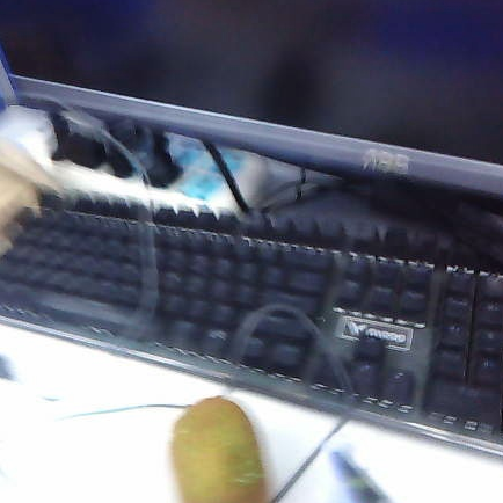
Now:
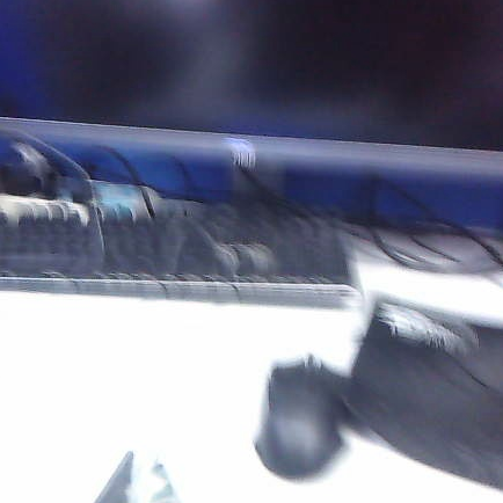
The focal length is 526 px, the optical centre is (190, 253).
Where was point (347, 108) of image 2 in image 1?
out of view
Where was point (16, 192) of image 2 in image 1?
[82, 162]
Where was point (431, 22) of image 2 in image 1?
out of view
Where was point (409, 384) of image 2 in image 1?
out of view
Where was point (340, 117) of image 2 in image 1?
out of view
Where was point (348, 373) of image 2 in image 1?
out of view
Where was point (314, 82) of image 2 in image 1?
out of view
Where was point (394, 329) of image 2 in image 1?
out of view
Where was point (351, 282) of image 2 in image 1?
out of view
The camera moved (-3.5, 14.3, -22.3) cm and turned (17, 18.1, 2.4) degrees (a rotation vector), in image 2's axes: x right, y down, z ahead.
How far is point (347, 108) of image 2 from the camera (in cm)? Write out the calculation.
Same point in image 1: out of view, so can't triangulate
Depth by eye ≈ 48.3 cm
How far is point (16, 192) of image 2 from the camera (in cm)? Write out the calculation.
Same point in image 1: (82, 162)
Lens distortion: small
With the camera's turn undone = (82, 162) rotated by (-17, -18.1, -2.4) degrees = (-111, 328)
Parallax in y = 328 - 192 = 136 px
Pixels from centre = 328 - 253 = 75 px
Depth = (focal length · move down - pixels from centre · move ahead) / parallax = (526 · 14.3 - 75 · (-22.3)) / 136 = (7521.8 - (-1672.5)) / 136 = 9194.3 / 136 = 67.6 cm
